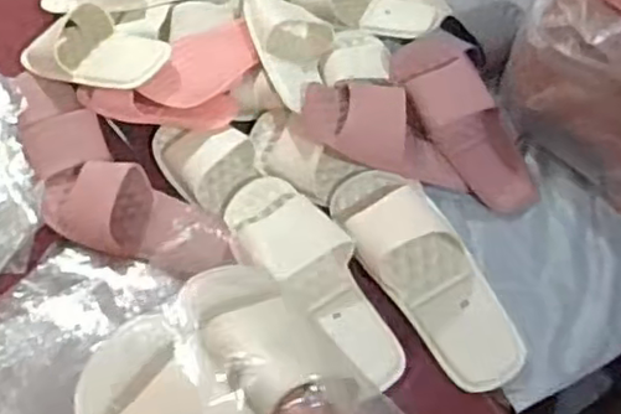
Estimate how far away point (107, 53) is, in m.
0.98
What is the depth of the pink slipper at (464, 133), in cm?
95.1
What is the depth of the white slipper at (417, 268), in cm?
84.9
